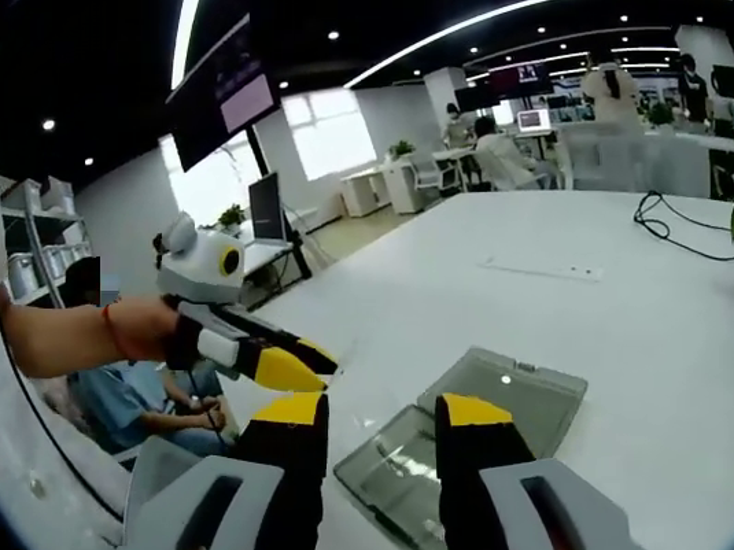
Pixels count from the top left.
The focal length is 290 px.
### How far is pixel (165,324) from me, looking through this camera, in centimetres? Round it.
20 cm

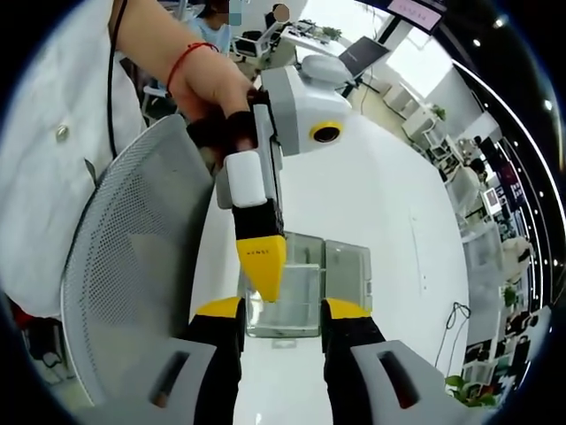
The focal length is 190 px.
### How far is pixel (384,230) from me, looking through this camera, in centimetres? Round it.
43 cm

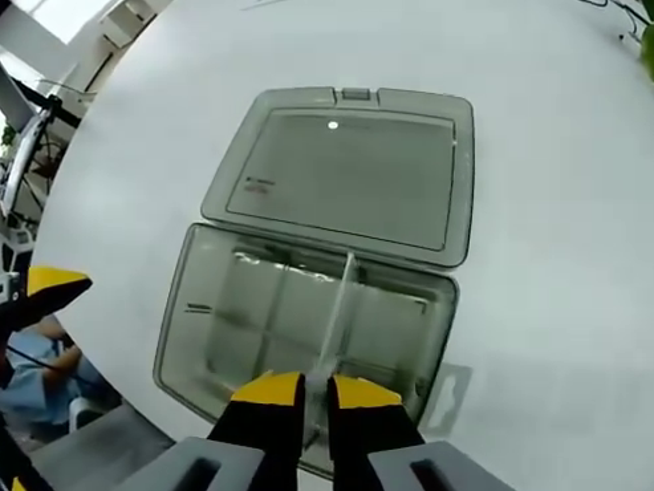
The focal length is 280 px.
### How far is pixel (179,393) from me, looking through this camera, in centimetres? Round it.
14 cm

